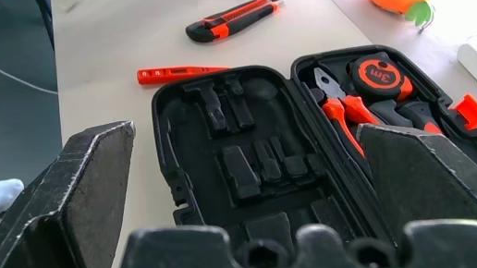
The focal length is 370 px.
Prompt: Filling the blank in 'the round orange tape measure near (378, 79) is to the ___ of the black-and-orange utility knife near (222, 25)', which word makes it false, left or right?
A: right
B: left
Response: B

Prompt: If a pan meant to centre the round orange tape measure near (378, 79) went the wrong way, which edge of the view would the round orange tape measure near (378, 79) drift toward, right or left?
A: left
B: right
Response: B

